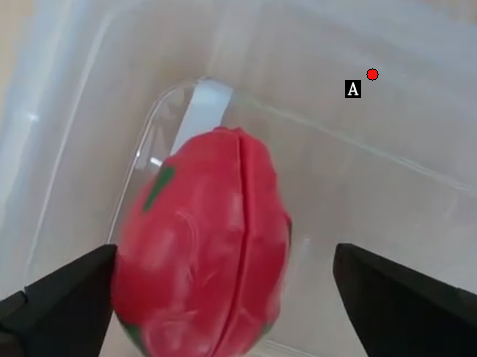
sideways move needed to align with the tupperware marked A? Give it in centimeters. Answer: Best guess: 4.9 centimeters to the right.
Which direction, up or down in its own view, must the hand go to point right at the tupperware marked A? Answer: I'd say up.
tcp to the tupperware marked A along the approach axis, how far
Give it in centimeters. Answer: 3.2 centimeters forward.
